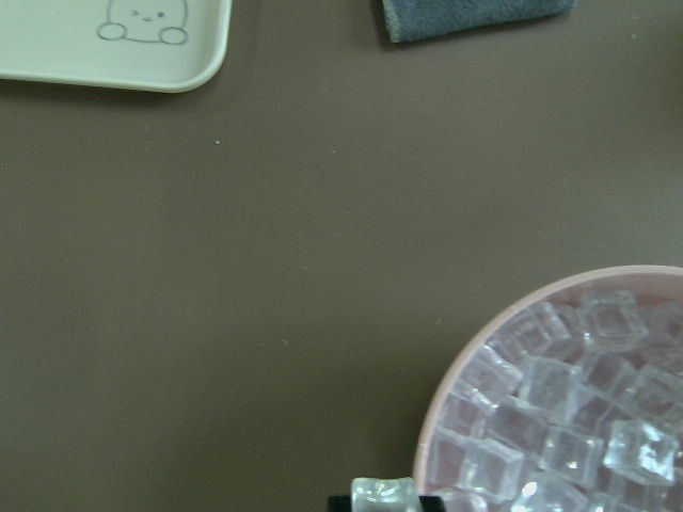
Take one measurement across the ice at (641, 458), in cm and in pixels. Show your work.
Real size ≈ 2.7 cm
Opposite edges: (636, 482), (650, 425)
Size in pixels = √((650 - 636)² + (482 - 425)²) = 59 px
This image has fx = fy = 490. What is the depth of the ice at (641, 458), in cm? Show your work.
Distance from the camera = focal length × real size / size in pixels = 490 × 2.7 / 59 = 22.4 cm
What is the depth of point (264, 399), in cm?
29.8
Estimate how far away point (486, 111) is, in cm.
31.5
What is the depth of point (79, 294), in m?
0.308
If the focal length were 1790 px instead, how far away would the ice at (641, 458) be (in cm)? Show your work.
Distance from the camera = focal length × real size / size in pixels = 1790 × 2.7 / 59 = 81.9 cm
